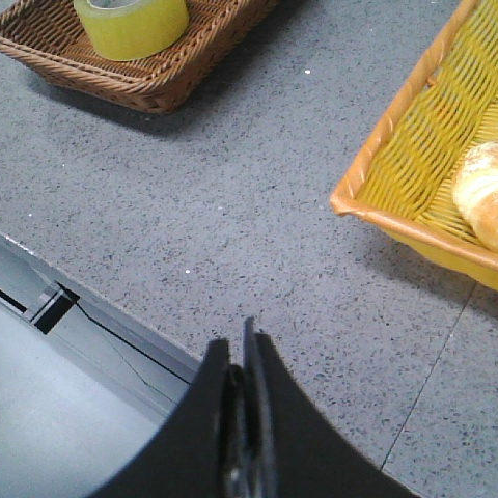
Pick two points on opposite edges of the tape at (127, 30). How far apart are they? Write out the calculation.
True size ≈ 10.1 cm
Edges: (85, 30), (184, 30)
Size in pixels = 184 − 85 = 99 px
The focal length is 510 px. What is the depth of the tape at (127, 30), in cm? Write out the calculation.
Depth = focal length × true size ÷ size in pixels = 510 × 10.1 ÷ 99 = 52.0 cm
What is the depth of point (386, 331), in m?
0.325
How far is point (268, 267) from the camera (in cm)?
37.1
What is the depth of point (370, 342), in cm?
32.2
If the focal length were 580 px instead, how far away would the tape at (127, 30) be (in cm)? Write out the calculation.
Depth = focal length × true size ÷ size in pixels = 580 × 10.1 ÷ 99 = 59.2 cm
